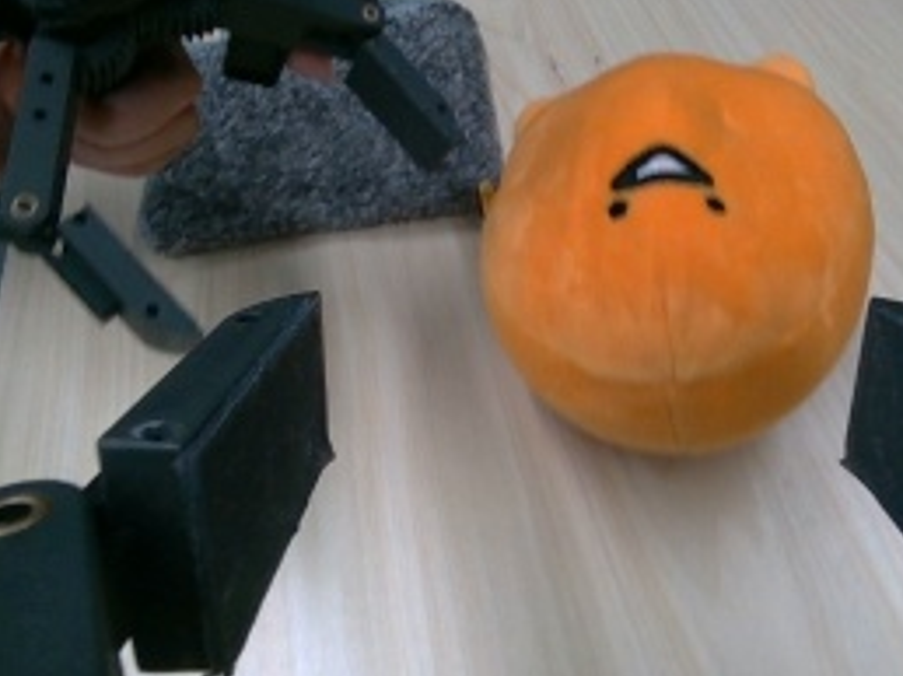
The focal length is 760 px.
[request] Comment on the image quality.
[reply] The scene is evenly lit, but the picture is somewhat soft and low in resolution.
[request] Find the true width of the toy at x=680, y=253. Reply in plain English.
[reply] In reality, the toy at x=680, y=253 is 114 millimeters wide.
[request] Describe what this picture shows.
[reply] A round orange plush toy with a small embroidered face sits upside down on a light wood-grain surface near a fuzzy grey item, with dark gripper jaws in the foreground and another dark gripper and part of a hand at the upper left.
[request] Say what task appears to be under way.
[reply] A gripper seems to be approaching the plush, perhaps to pick it up, while a second gripper is over the grey item.
